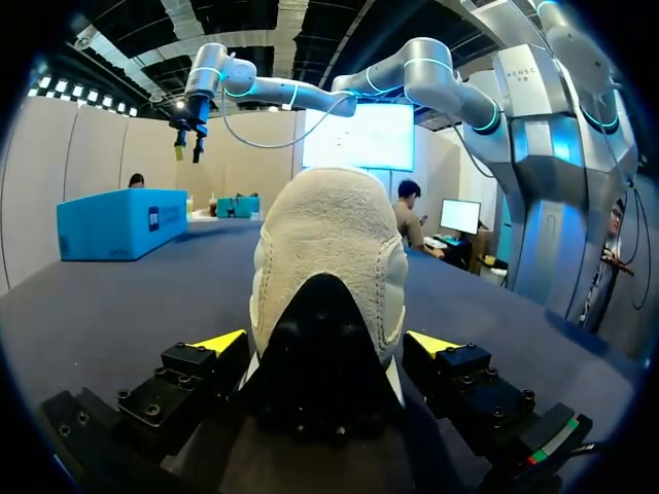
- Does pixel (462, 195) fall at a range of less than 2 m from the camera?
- No
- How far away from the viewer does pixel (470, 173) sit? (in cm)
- Approx. 249.4 cm
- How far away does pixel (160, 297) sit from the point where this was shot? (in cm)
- Approx. 19.6 cm
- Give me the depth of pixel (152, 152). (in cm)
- Approx. 171.1 cm
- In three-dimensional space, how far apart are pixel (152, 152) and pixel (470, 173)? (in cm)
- Approx. 414.2 cm
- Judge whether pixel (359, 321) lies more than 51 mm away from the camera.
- Yes
